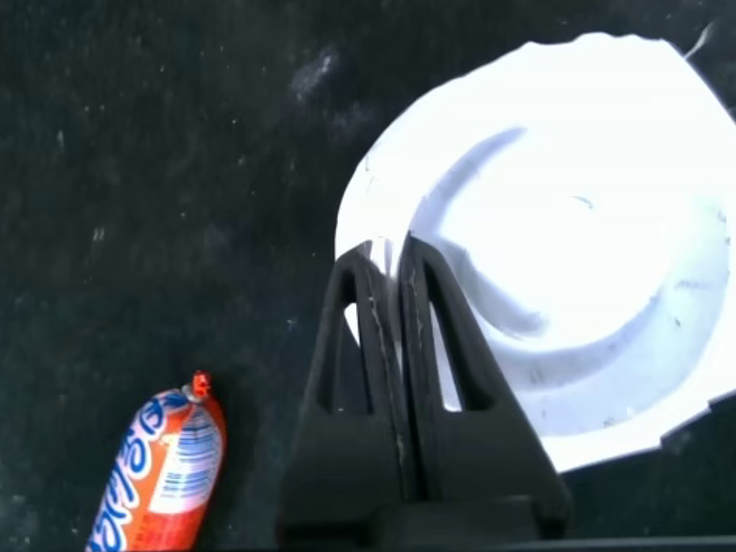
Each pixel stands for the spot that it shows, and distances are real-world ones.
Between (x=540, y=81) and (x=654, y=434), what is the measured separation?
0.088 metres

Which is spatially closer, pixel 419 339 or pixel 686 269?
pixel 419 339

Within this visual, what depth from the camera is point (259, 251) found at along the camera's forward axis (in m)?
0.141

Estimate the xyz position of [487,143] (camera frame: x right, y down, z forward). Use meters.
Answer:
(0.028, -0.031, 0.119)

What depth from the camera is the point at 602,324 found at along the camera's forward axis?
130 mm

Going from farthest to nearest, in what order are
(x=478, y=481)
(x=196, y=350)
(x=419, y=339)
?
1. (x=196, y=350)
2. (x=419, y=339)
3. (x=478, y=481)

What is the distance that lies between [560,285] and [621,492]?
0.071 m

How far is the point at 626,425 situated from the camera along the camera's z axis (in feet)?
0.402

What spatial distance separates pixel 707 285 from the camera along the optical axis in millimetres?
123

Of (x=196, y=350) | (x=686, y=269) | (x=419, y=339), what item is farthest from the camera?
(x=196, y=350)

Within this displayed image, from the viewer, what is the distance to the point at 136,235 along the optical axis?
0.140 meters

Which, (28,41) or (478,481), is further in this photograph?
(28,41)

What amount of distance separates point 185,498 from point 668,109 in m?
0.152

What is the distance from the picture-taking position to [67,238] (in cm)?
14.0

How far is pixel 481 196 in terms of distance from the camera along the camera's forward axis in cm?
12.5

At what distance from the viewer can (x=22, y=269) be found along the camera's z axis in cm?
14.1

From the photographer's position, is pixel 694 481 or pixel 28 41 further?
pixel 694 481

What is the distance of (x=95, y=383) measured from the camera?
0.149 meters

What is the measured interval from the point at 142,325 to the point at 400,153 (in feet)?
0.298

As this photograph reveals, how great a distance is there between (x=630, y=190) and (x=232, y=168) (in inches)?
4.01

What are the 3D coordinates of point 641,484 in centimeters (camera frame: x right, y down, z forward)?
(8.1, 6.2, 15.2)

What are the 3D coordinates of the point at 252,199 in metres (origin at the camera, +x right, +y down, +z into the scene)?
(-0.032, -0.021, 0.138)

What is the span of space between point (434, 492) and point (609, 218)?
0.089 metres
